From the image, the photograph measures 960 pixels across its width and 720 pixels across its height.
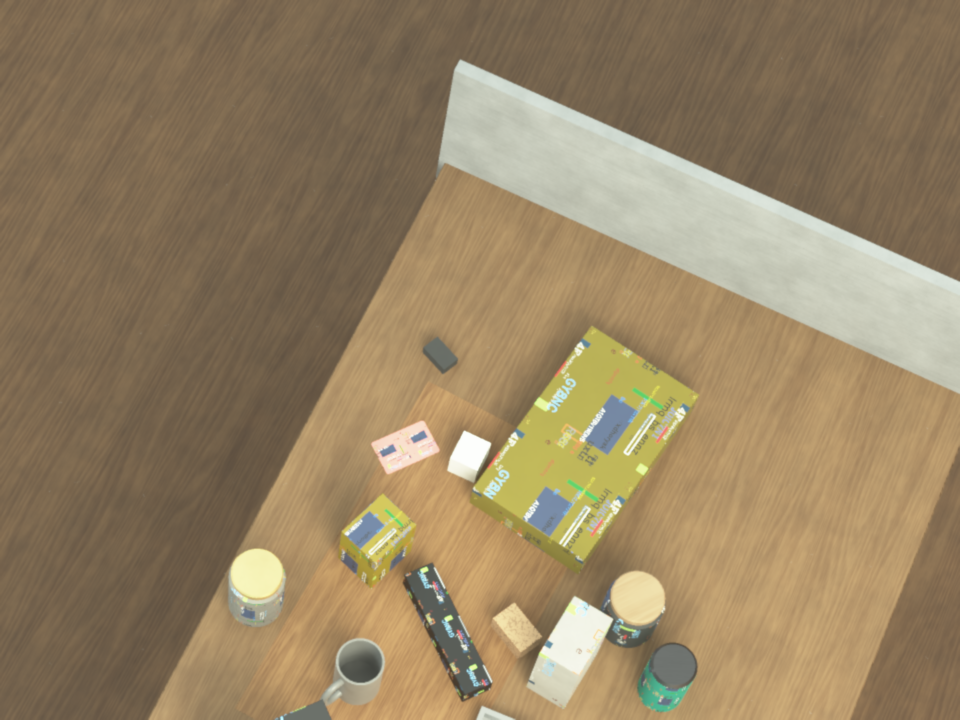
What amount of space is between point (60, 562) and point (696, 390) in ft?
3.886

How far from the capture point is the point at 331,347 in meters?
4.431

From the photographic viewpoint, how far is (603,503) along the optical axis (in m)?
3.562

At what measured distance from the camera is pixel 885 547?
364.5cm

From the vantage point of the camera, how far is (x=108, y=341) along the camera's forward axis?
439.4 cm

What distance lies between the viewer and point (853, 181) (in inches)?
184.12

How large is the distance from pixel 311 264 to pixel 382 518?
111.2 centimetres

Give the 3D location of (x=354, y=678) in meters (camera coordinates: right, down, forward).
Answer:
(-0.175, 0.444, 3.480)

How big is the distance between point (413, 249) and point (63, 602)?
931mm

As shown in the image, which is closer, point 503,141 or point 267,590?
point 267,590

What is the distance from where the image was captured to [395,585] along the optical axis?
354.6cm

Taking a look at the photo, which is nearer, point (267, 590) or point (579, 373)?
point (267, 590)

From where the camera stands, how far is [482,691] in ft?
11.433

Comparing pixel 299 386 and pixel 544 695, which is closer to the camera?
pixel 544 695

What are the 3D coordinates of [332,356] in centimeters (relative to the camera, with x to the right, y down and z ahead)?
(-26.1, -0.6, 442.4)

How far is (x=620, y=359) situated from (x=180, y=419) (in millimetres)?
1008

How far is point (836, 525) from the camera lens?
3652 mm

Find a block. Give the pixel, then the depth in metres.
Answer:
(469, 456), 3.583 metres
